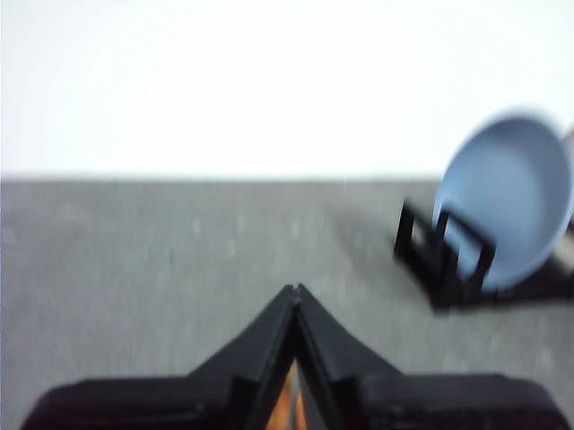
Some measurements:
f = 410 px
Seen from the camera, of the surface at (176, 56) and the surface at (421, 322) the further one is the surface at (176, 56).
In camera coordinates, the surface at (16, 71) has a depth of 0.641 m.
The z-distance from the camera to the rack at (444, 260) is 0.432 m.
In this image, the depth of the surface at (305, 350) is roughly 0.098 m.
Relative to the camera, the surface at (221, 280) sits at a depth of 0.473 m.
